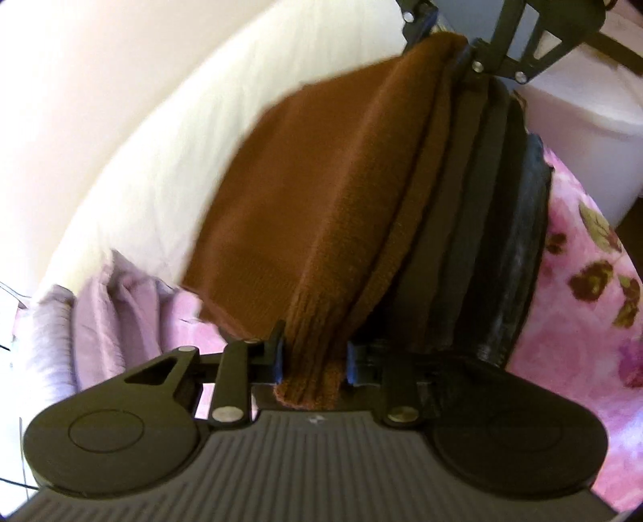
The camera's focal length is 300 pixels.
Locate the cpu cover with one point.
I can't tell, because I don't see any cpu cover.
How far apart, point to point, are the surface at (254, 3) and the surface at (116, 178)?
37.8 cm
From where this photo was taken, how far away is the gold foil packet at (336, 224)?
This photo doesn't show any gold foil packet.
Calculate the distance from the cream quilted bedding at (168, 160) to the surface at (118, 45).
29.0 cm
